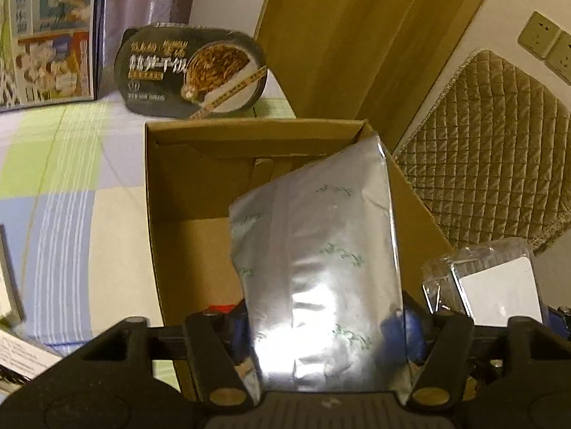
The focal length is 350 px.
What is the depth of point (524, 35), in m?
0.609
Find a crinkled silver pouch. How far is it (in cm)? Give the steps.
Location: (323, 252)
Endpoints: (242, 288), (398, 260)
Span in the image = √((398 − 242)² + (288 − 260)²) = 158 px
True span ≈ 5.8 cm
Depth = focal length × true span / span in the image = 350 × 5.8 / 158 = 12.8 cm
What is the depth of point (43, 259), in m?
0.253
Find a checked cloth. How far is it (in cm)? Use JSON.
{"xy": [57, 177], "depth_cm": 31.2}
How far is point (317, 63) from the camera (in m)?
0.663
